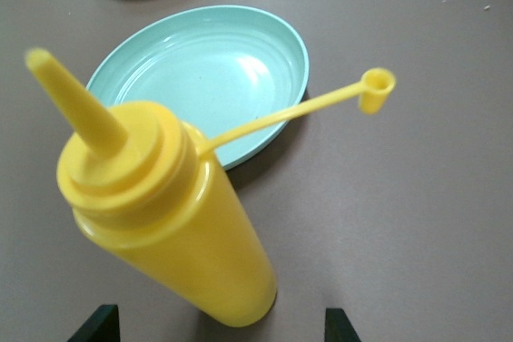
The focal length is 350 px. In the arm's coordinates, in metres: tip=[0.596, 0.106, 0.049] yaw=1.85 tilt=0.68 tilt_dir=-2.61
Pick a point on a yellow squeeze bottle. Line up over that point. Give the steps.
Yellow squeeze bottle: pixel (143, 183)
Going straight down, the gripper lands at: (225, 315)
Error right in the image ≈ 0.004 m
Error up in the image ≈ 0.014 m
Image right, in the arm's axes = (cos(yaw), sin(yaw)) = (cos(1.85), sin(1.85)) = (-0.276, 0.961)
Image up, in the arm's axes = (-sin(yaw), cos(yaw)) = (-0.961, -0.276)
Move = error right * image right + error up * image up = 0.004 * (-0.276, 0.961) + 0.014 * (-0.961, -0.276) = (-0.015, 0.000) m
Goal = tip + move = (0.596, 0.106) + (-0.015, 0.000) = (0.581, 0.106) m
Distance to move = sqrt((-0.015)^2 + 0.000^2) = 0.015 m
Lined up already (within 0.02 m)? 0.015 < 0.02, so yes
